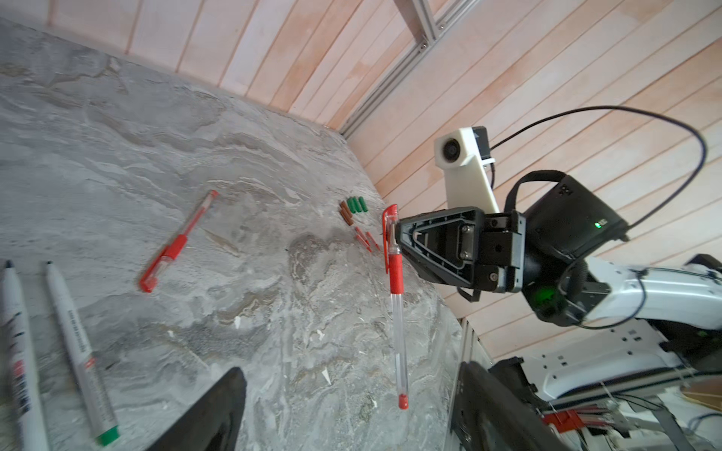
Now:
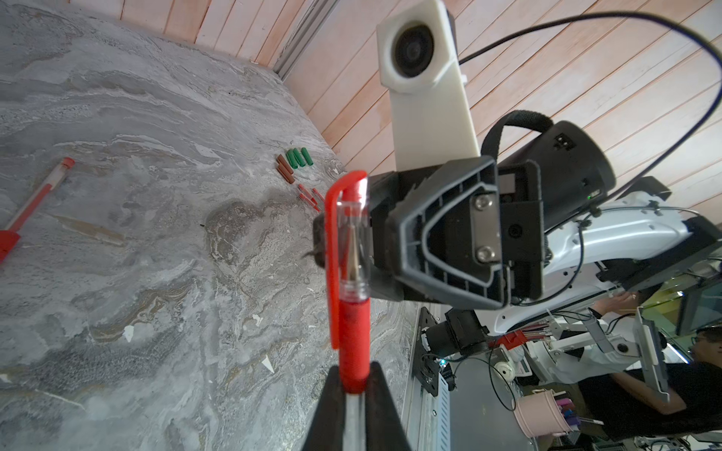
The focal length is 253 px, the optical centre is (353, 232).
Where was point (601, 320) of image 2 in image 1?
[678, 416]
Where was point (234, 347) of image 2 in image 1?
[302, 352]
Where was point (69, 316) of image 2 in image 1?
[205, 300]
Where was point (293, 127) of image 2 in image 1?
[353, 179]
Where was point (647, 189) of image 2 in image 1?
[705, 264]
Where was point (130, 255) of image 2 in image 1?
[242, 264]
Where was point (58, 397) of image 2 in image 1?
[196, 356]
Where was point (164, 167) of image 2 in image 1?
[265, 202]
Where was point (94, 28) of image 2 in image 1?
[233, 104]
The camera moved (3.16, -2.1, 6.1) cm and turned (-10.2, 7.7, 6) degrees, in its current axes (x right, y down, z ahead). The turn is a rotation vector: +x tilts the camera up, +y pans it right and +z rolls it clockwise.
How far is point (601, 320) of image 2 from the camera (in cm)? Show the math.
Match in image 1: (678, 416)
Lens distortion: small, but non-square pixels can throw off triangulation
Estimated depth: about 76.0 cm
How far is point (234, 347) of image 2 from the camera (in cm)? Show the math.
Match in image 1: (302, 352)
Lens distortion: small, but non-square pixels can throw off triangulation
Estimated depth: about 26.8 cm
